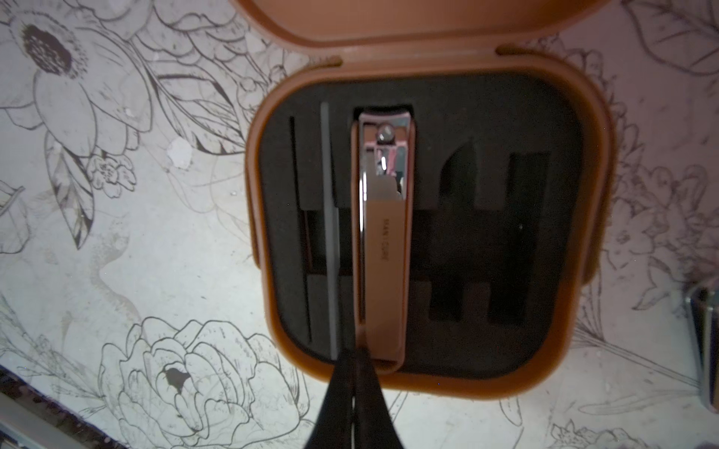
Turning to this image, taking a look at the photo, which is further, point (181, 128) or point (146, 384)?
point (146, 384)

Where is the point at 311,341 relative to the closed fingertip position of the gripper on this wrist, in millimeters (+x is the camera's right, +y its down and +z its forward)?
(-17, -6, 3)

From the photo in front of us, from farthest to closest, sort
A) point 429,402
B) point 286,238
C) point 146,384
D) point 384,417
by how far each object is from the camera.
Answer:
point 146,384, point 429,402, point 286,238, point 384,417

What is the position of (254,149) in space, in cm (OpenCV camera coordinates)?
(-3.2, -2.1, 8.3)

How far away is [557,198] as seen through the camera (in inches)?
3.01

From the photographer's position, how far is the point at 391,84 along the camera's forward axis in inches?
2.92

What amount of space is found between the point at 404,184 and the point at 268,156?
4.5 centimetres

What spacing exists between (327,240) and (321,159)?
0.03 m

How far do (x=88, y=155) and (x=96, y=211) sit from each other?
0.95 inches

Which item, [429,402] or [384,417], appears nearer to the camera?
[384,417]

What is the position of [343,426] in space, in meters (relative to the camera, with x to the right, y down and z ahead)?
(-0.003, 0.047, 0.062)

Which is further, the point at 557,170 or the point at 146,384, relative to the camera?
the point at 146,384

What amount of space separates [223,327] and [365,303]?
80 mm

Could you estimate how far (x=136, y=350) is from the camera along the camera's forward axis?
0.14 m

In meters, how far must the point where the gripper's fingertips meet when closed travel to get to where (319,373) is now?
0.02

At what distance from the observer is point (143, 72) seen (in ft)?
0.33

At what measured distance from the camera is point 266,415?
5.27 inches

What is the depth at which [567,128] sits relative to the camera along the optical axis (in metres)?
0.07

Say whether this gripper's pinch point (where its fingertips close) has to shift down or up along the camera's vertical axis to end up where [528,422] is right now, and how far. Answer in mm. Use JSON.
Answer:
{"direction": "down", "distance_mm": 35}

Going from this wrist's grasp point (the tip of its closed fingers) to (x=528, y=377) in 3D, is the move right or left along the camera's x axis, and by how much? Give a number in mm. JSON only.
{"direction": "right", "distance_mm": 62}

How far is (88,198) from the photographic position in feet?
0.39

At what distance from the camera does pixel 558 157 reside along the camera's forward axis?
0.242ft

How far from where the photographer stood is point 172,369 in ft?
0.44

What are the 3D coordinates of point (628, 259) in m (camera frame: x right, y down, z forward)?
(0.099, 0.014, 0.091)

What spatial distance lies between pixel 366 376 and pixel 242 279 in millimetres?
71

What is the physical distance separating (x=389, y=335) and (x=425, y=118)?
2.72 inches

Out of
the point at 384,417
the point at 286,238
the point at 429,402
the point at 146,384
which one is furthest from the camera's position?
the point at 146,384
